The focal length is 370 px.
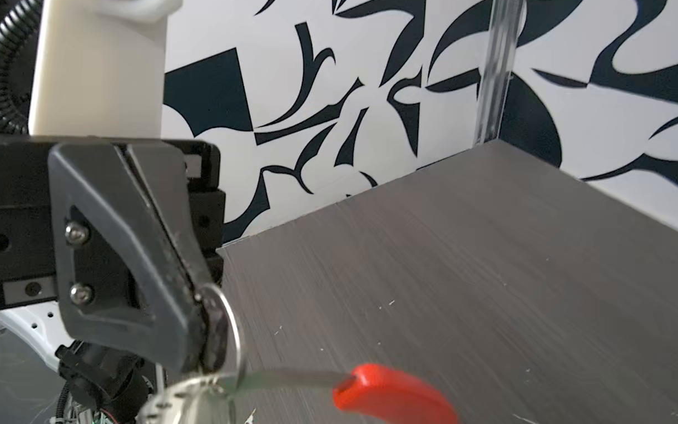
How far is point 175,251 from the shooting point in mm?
96

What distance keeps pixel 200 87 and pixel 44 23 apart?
0.530 m

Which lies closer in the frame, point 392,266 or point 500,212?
point 392,266

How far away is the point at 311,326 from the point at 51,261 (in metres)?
0.435

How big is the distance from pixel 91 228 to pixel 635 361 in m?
0.557

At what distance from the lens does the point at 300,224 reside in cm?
70.6

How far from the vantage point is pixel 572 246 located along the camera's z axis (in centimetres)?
62.3

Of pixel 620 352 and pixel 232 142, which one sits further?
pixel 232 142

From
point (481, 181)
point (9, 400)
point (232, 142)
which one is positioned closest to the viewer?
point (9, 400)

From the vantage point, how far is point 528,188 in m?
0.732

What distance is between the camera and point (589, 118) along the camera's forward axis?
730 millimetres

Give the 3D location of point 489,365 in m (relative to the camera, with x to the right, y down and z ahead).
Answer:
(0.164, 0.169, 0.480)

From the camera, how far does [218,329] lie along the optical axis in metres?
0.085

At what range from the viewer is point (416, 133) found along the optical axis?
2.782ft

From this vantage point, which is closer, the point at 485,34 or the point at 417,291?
the point at 417,291

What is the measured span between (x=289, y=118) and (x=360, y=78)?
0.143 m

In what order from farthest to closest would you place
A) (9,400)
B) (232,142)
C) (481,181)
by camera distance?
1. (481,181)
2. (232,142)
3. (9,400)

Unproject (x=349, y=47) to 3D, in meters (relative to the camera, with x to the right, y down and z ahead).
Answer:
(0.006, -0.259, 0.688)

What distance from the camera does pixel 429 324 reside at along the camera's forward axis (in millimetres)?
527

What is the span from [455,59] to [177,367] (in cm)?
81.0

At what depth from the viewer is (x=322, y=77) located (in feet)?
2.266

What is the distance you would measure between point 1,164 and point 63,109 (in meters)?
0.027

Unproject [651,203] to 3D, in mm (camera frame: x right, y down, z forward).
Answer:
(429, -4, 688)
